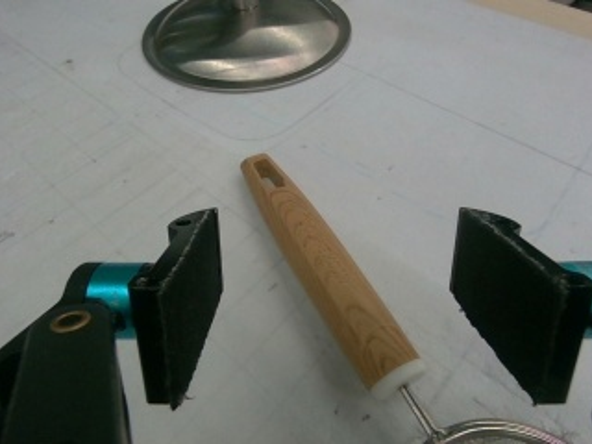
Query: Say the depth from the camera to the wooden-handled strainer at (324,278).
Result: Estimated at 144 mm.
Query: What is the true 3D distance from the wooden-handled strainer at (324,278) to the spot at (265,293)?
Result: 32 mm
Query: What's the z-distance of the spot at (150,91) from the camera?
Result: 249 mm from the camera.
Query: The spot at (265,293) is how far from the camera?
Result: It's about 165 mm away.
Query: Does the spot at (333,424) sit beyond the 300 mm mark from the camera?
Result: no
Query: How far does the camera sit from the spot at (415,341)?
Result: Close to 151 mm.
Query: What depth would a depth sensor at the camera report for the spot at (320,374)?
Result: 144 mm.
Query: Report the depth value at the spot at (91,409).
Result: It's roughly 48 mm from the lens.
